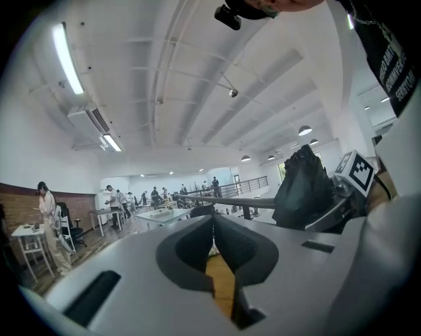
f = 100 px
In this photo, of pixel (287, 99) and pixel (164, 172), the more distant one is pixel (164, 172).
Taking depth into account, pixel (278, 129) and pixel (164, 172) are 5.49 m apart.
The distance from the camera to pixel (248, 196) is 5.59 m.
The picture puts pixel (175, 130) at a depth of 3.45 m.
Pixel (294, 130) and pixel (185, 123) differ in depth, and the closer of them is pixel (185, 123).
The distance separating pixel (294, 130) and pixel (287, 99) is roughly 2.58 m.
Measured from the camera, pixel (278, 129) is 4.05 m away.
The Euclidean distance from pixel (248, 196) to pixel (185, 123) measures 5.07 m.
